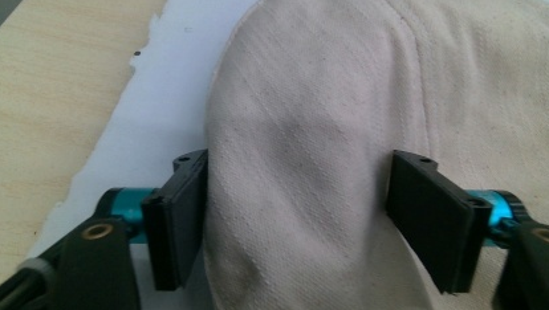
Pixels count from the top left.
For this photo, is the spot at [215, 138] or the spot at [24, 213] closer to the camera?
Answer:
the spot at [215, 138]
distance the spot at [440, 235] and the spot at [24, 213]
Answer:
14.8 centimeters
Tell me how far into the scene the spot at [8, 114] sits, measured from the camera.
Answer:
13.1 centimeters
I want to know how far the spot at [306, 190] is from the camera.
Answer:
7.8 centimeters
What's the camera depth reading for the spot at [337, 65]?
Answer:
8.9 centimeters
